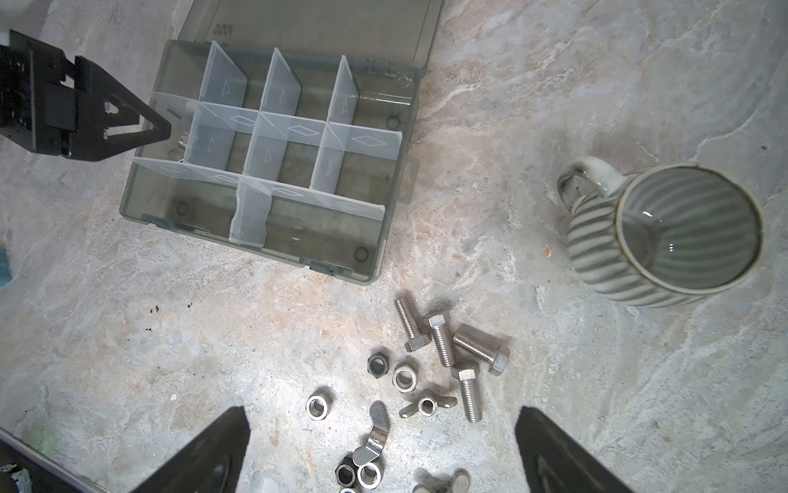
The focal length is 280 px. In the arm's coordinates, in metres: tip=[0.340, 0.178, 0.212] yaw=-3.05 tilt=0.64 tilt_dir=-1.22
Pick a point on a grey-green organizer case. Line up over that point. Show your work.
Grey-green organizer case: at (244, 190)
Spot straight below the gripper: (411, 350)
Offset right in the picture ~ -0.161 m
Offset up in the picture ~ 0.147 m
Picture right, in the arm's axes = (cos(yaw), sin(yaw)) = (cos(-3.05), sin(-3.05)) = (-0.996, -0.091)
Picture up, in the arm's axes = (-sin(yaw), cos(yaw)) = (0.091, -0.996)
Move = offset right * picture right + offset up * picture up = -0.161 * (-0.996, -0.091) + 0.147 * (0.091, -0.996) = (0.174, -0.132) m
Target = tip + move = (0.340, 0.178) + (0.174, -0.132) = (0.514, 0.046) m
Distance to move = sqrt(0.174**2 + (-0.132)**2) = 0.218 m
Lined up before moving (within 0.02 m)? 0.218 >= 0.02, so no
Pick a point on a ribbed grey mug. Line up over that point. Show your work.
Ribbed grey mug: at (666, 230)
Spot straight below the gripper: (411, 350)
Offset right in the picture ~ 0.225 m
Offset up in the picture ~ 0.098 m
Picture right, in the arm's axes = (cos(yaw), sin(yaw)) = (cos(-3.05), sin(-3.05)) = (-0.996, -0.091)
Picture up, in the arm's axes = (-sin(yaw), cos(yaw)) = (0.091, -0.996)
Move = offset right * picture right + offset up * picture up = 0.225 * (-0.996, -0.091) + 0.098 * (0.091, -0.996) = (-0.215, -0.118) m
Target = tip + move = (0.340, 0.178) + (-0.215, -0.118) = (0.125, 0.060) m
Distance to move = sqrt((-0.215)**2 + (-0.118)**2) = 0.245 m
Lined up before moving (within 0.02 m)? 0.245 >= 0.02, so no
